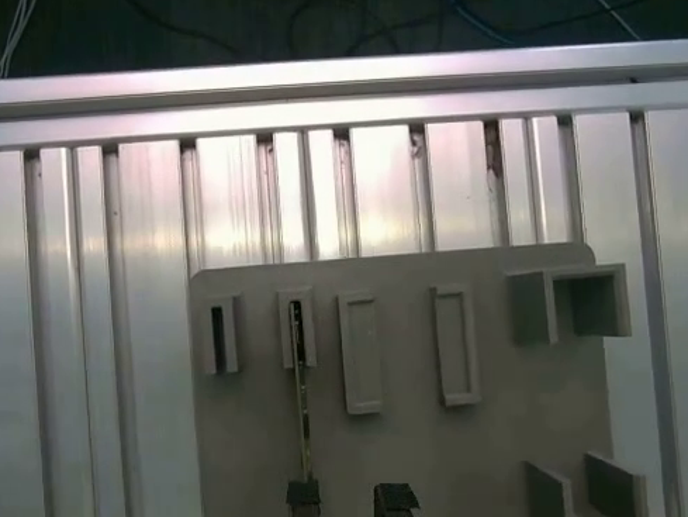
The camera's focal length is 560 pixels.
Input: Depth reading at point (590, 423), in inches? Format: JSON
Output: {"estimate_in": 11.2}
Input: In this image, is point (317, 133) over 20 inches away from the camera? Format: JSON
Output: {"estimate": false}
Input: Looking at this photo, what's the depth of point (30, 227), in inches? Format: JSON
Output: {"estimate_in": 10.9}
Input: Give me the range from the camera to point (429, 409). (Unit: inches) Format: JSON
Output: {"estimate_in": 10.9}
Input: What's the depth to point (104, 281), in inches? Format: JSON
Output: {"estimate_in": 10.9}
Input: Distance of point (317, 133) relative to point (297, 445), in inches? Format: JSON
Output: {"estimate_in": 6.3}
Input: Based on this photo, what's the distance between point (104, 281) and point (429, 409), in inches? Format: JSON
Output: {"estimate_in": 6.9}
